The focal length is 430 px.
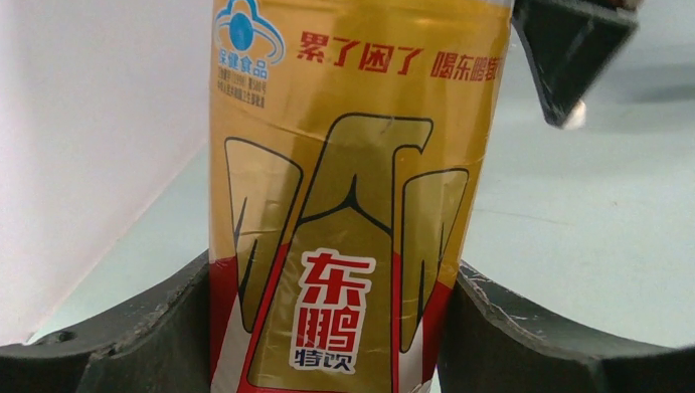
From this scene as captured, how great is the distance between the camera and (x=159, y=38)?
0.71 meters

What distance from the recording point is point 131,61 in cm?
67.8

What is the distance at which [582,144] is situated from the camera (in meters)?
0.43

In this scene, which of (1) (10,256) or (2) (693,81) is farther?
(1) (10,256)

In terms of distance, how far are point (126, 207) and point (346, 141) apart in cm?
71.0

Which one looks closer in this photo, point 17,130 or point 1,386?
point 1,386

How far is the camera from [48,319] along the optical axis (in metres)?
0.59

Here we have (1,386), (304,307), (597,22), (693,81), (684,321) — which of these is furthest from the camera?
(693,81)

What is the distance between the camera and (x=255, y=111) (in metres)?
0.08

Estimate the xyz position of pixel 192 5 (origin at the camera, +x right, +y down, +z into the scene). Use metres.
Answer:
(-0.273, -0.336, 0.754)

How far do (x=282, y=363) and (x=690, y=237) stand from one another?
35.5 cm

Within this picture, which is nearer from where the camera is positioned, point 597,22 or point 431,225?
point 431,225

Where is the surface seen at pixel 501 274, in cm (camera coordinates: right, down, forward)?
(12.9, 6.6, 36.5)

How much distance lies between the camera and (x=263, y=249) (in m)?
0.09

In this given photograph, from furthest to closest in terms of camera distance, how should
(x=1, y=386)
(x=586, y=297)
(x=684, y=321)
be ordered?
(x=586, y=297), (x=684, y=321), (x=1, y=386)

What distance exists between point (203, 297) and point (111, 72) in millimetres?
679

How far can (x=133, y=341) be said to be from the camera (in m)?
0.07

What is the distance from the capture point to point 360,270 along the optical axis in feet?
0.28

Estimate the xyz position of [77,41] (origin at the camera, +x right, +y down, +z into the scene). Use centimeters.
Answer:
(-39.2, -22.5, 61.6)

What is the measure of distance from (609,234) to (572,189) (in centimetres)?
5.7

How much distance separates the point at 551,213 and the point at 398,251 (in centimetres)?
34.4

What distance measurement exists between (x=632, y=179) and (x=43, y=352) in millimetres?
431

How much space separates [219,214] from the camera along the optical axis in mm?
91
